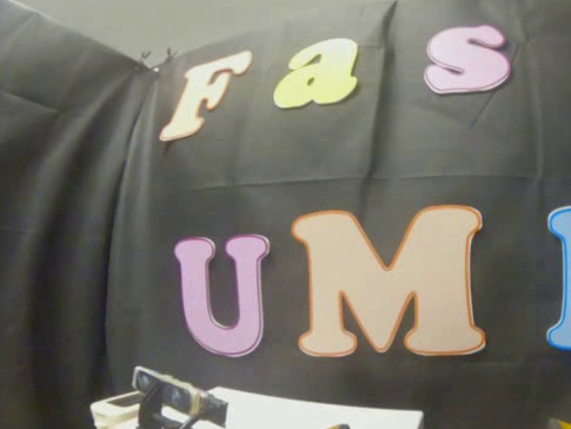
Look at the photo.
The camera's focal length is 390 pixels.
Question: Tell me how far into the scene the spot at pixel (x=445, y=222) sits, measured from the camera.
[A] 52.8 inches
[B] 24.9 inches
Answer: B

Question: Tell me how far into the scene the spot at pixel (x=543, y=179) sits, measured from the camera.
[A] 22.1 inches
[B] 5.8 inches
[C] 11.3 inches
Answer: A

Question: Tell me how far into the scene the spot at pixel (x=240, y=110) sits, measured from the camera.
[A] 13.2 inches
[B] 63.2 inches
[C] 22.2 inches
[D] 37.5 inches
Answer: D

